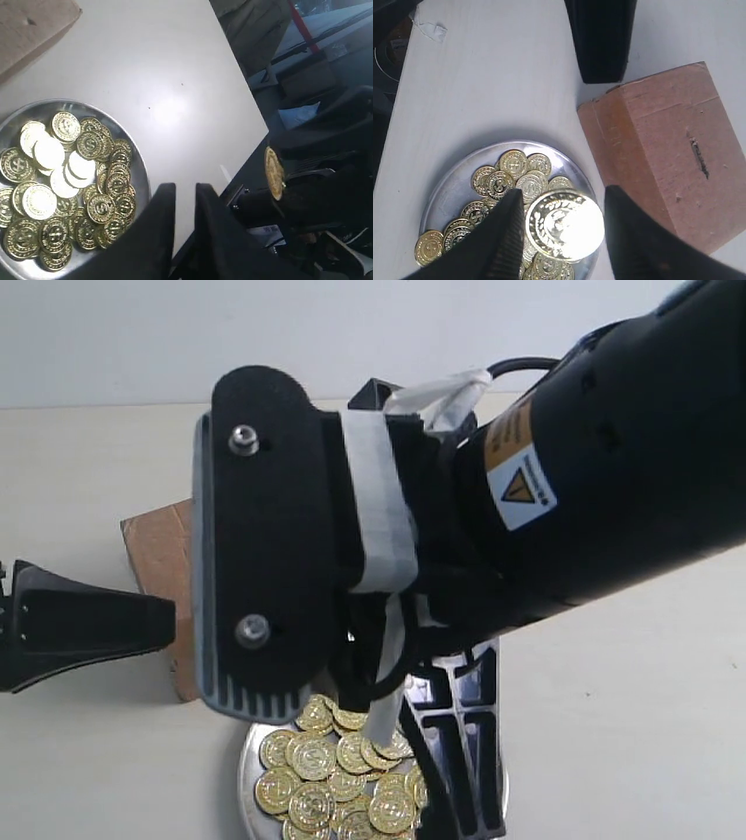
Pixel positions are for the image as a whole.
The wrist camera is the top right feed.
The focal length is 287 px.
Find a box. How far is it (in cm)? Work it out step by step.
Pixel: (635, 140)
Opposite edges: (636, 80), (709, 254)
Span in pixels = sqrt((709 - 636)^2 + (254 - 80)^2) = 189 px
Real span ≈ 19.1 cm
Distance from the camera = focal length * real span / span in pixels = 287 * 19.1 / 189 = 29.0 cm
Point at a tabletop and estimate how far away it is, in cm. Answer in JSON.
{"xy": [490, 76], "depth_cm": 35.8}
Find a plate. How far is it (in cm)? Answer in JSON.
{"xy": [446, 184], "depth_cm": 30.8}
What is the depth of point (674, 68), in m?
0.330
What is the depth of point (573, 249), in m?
0.126
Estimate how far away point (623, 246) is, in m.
0.091
